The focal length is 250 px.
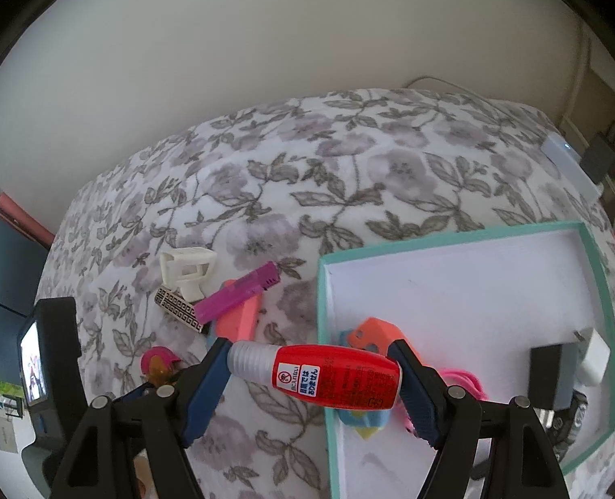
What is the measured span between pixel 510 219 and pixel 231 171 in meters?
0.332

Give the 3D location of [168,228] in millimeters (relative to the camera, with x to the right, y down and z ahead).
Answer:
(-181, -31, 290)

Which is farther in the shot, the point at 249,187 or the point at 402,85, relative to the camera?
the point at 402,85

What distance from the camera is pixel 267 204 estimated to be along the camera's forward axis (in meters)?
0.267

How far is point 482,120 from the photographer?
26.3 cm

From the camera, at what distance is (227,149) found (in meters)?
0.342

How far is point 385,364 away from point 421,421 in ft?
0.086

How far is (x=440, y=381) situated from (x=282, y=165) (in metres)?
0.267

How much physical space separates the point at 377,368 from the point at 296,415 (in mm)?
124

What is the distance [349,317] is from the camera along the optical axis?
0.618 feet

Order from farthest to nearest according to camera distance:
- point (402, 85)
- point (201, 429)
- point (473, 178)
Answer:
point (402, 85) → point (473, 178) → point (201, 429)

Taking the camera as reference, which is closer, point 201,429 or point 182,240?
point 201,429

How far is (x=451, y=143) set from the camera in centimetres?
25.1

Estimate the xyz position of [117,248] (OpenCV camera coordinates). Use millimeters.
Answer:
(-306, -10, 318)

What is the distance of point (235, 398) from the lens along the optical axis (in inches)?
7.06

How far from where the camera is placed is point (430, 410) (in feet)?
0.193

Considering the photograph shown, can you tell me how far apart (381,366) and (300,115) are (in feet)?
1.159

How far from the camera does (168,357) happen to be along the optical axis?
0.189 metres

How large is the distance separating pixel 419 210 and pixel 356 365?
0.182m

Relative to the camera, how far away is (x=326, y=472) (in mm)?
134

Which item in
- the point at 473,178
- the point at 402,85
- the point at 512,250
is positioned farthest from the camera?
the point at 402,85

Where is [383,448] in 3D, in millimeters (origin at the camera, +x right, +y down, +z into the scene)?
(56, 144, 133)

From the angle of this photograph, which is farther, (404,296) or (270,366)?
(404,296)
